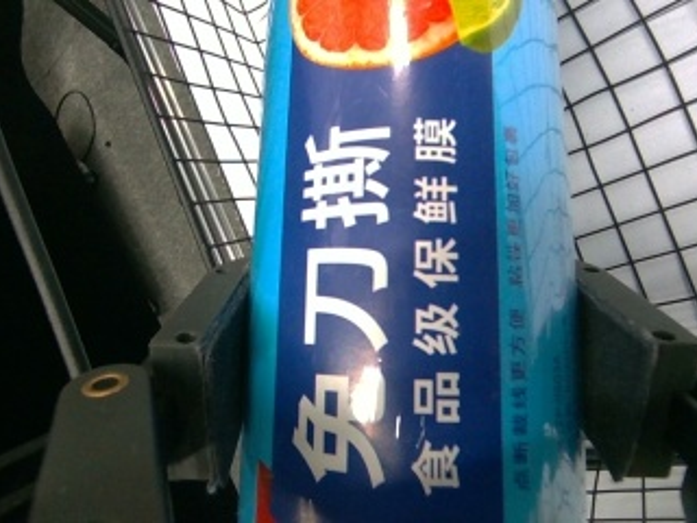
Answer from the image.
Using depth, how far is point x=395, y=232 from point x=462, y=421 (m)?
Approximately 0.026 m

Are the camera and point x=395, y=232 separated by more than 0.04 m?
Yes

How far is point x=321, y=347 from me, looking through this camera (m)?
Approximately 0.064 m

